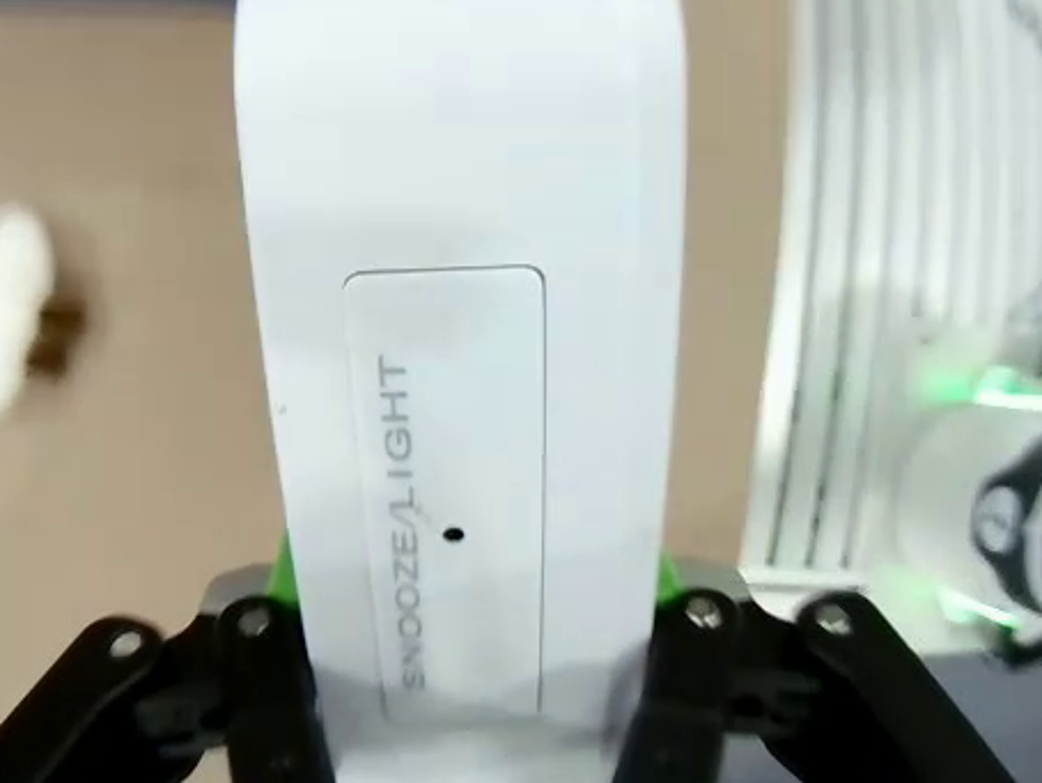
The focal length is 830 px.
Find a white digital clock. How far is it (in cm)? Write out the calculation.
Location: (460, 297)
Endpoints: (268, 383), (676, 360)
Apparent span = sqrt((676 - 268)^2 + (383 - 360)^2) = 409 px
True span ≈ 4.6 cm
Depth = focal length * true span / apparent span = 830 * 4.6 / 409 = 9.3 cm
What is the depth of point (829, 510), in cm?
52.6
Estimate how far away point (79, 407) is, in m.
0.400
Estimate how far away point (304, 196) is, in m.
0.086
